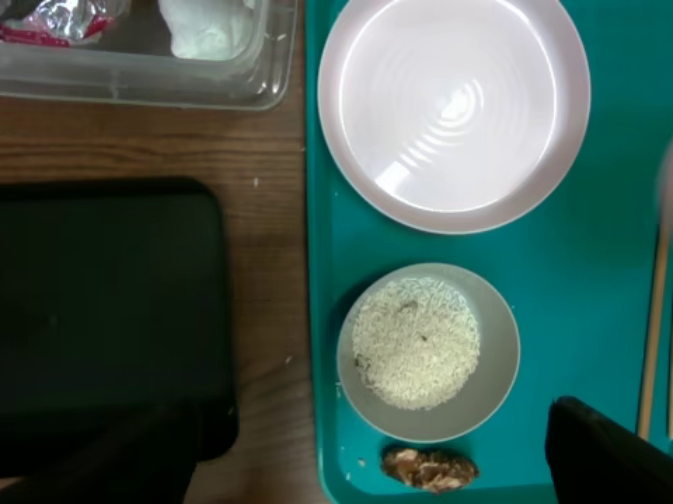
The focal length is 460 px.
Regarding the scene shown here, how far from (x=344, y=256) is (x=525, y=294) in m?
0.139

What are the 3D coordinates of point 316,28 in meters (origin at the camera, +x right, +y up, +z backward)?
(-0.013, 0.148, -0.304)

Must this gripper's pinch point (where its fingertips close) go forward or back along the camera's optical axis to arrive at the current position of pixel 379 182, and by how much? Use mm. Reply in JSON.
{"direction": "forward", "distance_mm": 223}

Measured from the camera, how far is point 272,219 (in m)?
0.329

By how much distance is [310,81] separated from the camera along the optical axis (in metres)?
0.306

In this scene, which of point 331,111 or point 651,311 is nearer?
point 331,111

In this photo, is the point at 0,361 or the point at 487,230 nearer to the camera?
the point at 487,230

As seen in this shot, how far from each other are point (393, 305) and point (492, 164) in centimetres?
12.4

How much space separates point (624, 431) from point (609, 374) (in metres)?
0.322

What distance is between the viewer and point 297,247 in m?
0.332

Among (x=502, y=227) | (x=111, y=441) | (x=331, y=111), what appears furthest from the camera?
(x=502, y=227)

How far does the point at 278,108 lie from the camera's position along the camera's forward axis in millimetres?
321

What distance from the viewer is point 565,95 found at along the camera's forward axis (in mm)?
305

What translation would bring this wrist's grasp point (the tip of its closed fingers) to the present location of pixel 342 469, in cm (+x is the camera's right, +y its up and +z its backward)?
(-0.2, -13.2, -25.0)

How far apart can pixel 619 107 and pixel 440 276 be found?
0.605ft

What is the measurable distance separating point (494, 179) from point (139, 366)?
0.286 meters

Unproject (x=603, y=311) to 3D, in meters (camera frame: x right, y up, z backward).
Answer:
(0.207, -0.046, -0.334)

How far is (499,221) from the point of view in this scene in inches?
12.15

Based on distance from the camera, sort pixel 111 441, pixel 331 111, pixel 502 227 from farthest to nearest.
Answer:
1. pixel 502 227
2. pixel 331 111
3. pixel 111 441

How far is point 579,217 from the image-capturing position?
12.87 inches

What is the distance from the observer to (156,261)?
0.328 metres

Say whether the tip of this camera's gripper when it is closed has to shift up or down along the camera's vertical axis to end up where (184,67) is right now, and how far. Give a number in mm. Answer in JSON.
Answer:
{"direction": "up", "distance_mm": 123}

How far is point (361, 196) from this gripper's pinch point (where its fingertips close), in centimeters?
24.2

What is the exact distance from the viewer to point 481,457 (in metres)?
0.346

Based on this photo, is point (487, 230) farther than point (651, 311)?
No

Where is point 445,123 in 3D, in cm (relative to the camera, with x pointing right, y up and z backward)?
(7.7, 9.1, -31.6)

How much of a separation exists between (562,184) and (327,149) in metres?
0.175
